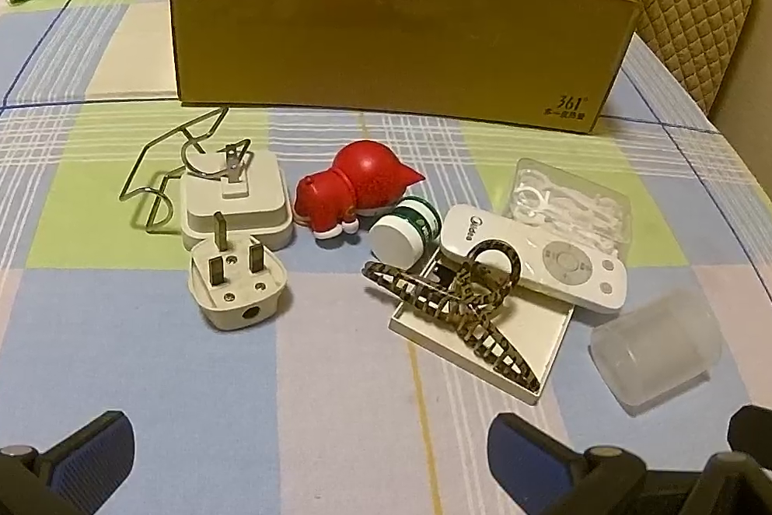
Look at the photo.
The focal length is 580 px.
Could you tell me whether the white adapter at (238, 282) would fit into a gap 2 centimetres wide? No.
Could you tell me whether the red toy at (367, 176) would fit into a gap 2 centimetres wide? No.
